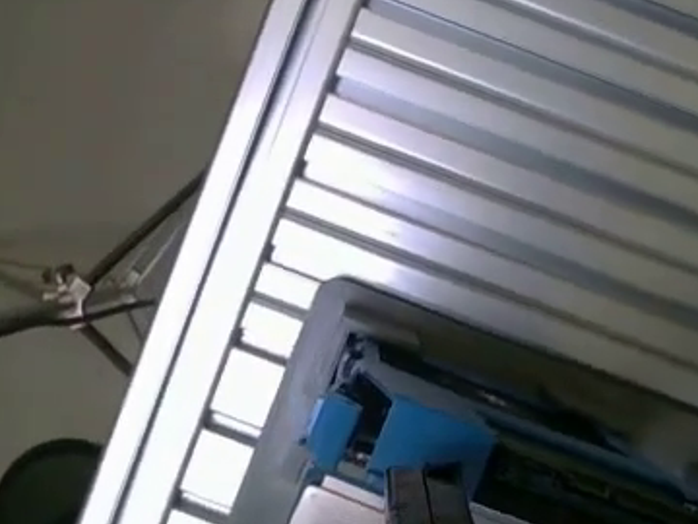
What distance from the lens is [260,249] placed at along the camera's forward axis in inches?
13.46

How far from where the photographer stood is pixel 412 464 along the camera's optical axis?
0.602ft

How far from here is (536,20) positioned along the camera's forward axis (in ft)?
1.12

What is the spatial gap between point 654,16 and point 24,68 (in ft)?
3.60

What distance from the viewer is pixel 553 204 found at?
0.34m

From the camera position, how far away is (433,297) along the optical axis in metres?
0.34

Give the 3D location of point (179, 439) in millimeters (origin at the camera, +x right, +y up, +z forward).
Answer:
(-75, -79, 342)

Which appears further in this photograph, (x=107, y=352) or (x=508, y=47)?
(x=107, y=352)

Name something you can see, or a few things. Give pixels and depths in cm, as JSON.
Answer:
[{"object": "slatted table", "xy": [671, 78], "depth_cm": 34.0}]

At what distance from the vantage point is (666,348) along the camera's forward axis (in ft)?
1.12

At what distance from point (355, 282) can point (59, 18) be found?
1.05 m

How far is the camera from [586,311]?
1.120 ft

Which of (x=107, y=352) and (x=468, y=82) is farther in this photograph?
(x=107, y=352)

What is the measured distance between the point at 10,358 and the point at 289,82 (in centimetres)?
99.7

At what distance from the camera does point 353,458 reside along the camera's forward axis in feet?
0.64

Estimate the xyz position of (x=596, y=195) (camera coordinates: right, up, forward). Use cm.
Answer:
(11.1, 3.0, 34.2)

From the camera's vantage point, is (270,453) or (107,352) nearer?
(270,453)

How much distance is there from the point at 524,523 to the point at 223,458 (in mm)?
191
